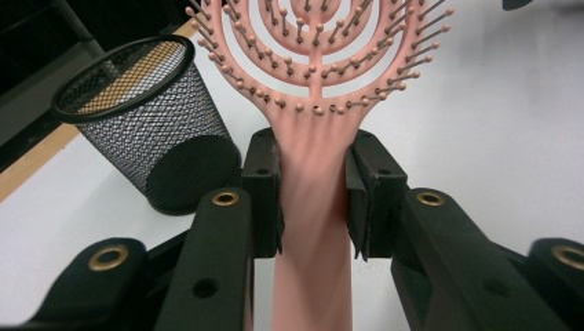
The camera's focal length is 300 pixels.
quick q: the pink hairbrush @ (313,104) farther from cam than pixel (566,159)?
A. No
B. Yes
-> A
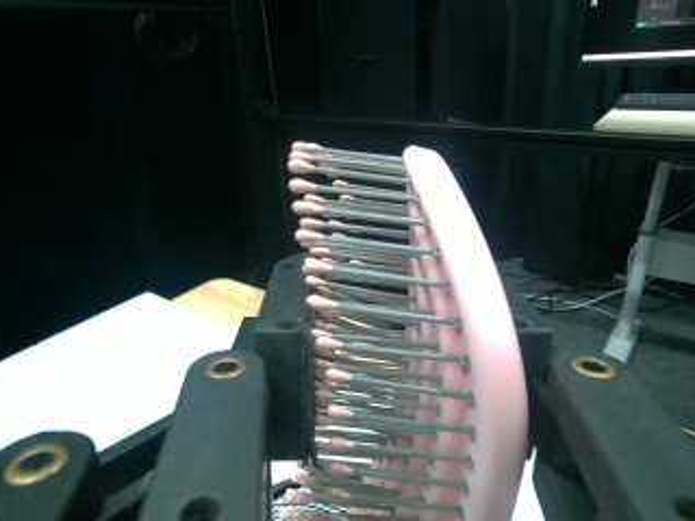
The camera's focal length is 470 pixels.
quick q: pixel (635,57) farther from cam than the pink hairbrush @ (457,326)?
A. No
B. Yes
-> B
